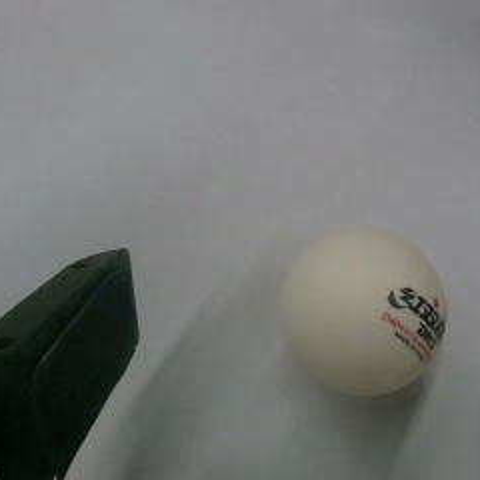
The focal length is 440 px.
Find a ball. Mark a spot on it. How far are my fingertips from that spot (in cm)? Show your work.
Where the fingertips would meet: pixel (321, 269), depth ≈ 11.4 cm
Ball: pixel (365, 311), depth ≈ 9.0 cm
Ahead = object depth - fingertip depth = 9.0 - 11.4 = -2.4 cm
Right of the fingertips ≈ 0.7 cm
Down from the fingertips ≈ 0.7 cm
Straight-line distance = √(ahead² + right² + down²) = √((-2.4)² + 0.7² + 0.7²) = 2.6 cm
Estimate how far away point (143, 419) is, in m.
0.109
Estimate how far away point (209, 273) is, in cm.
13.5
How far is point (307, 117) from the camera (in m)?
0.183
